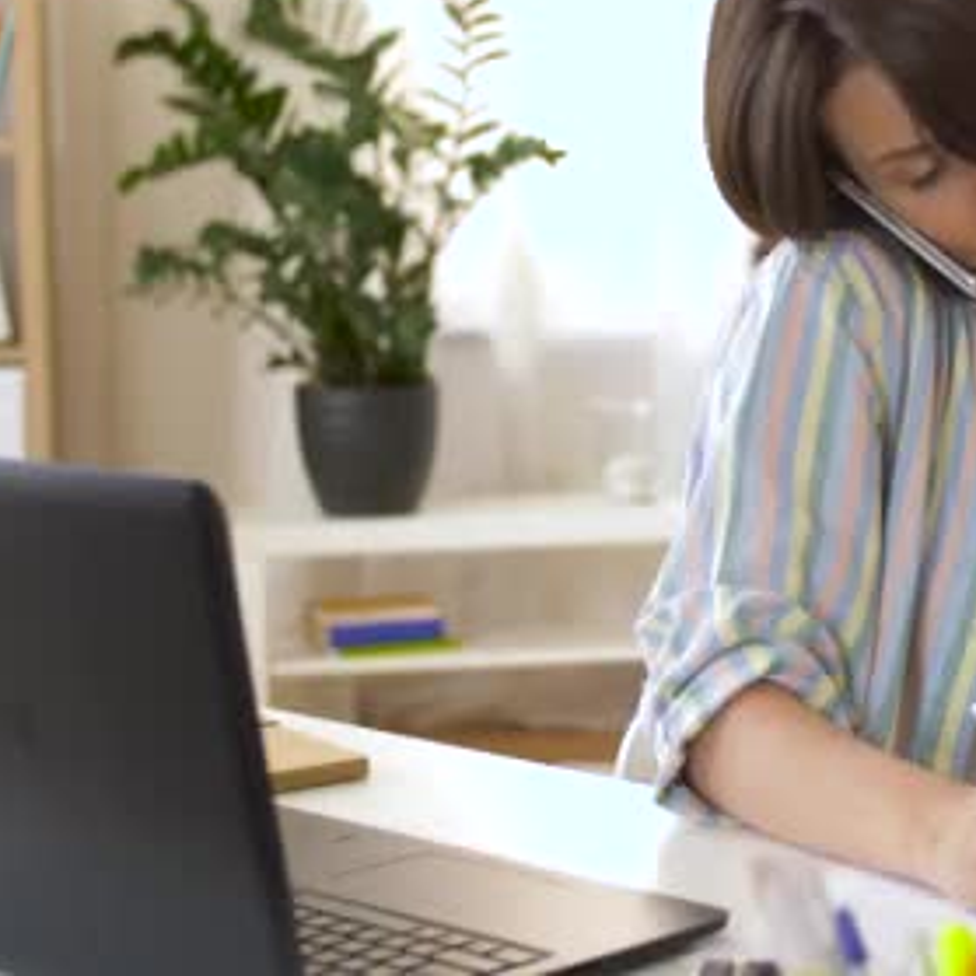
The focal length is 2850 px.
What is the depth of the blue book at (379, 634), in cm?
500.0
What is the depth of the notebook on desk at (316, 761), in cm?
173.5
